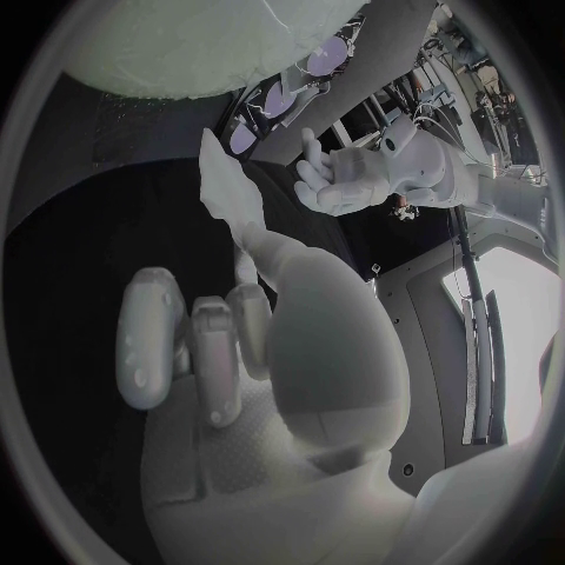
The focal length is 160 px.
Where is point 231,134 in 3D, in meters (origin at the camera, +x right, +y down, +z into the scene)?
(-0.086, -0.216, 0.235)

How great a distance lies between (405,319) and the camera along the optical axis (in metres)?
1.503

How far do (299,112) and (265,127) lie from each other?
0.372 ft

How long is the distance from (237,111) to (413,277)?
2639mm

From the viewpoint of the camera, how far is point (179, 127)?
0.166 meters

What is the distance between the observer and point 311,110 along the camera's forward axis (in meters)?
0.332

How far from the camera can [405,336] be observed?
1357mm

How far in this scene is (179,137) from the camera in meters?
0.179

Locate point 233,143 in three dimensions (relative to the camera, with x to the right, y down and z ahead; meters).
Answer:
(-0.087, -0.217, 0.257)

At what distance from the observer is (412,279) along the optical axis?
71.88 inches

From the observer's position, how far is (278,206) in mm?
1110

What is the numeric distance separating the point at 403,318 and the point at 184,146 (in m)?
2.198

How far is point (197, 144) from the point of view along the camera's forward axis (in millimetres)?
215

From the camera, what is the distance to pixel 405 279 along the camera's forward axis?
195.1 cm

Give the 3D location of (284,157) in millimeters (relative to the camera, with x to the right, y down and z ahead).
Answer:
(21, -353, 493)
